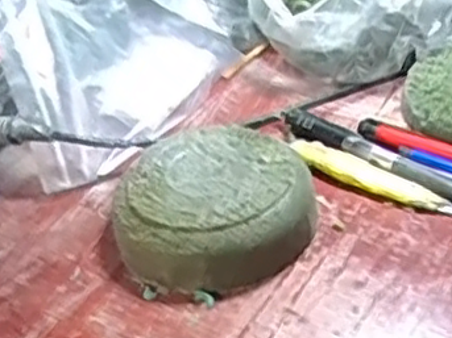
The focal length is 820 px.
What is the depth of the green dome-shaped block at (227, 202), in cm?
43.5
